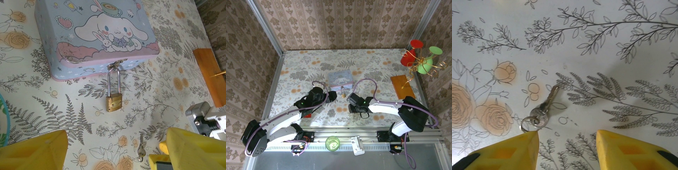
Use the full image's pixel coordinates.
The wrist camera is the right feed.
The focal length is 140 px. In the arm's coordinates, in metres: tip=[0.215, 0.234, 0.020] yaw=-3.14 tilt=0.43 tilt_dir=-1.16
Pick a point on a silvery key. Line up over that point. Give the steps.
Silvery key: at (543, 110)
Going straight down, the gripper lands at: (569, 132)
Offset right in the picture ≈ -0.020 m
Offset up in the picture ≈ 0.016 m
Picture right, in the arm's axes = (cos(yaw), sin(yaw)) = (cos(-3.14), sin(-3.14)) = (-1.000, -0.002)
Picture up, in the arm's axes = (-sin(yaw), cos(yaw)) = (0.002, -1.000)
Move = offset right × picture right + offset up × picture up = -0.020 × (-1.000, -0.002) + 0.016 × (0.002, -1.000) = (0.020, -0.016) m
New position = tip + move = (0.215, 0.234) + (0.020, -0.016) = (0.235, 0.218) m
Length of the move = √(0.020² + (-0.016)²) = 0.026 m
Lined up before moving (within 0.02 m)? 0.026 ≥ 0.02, so no
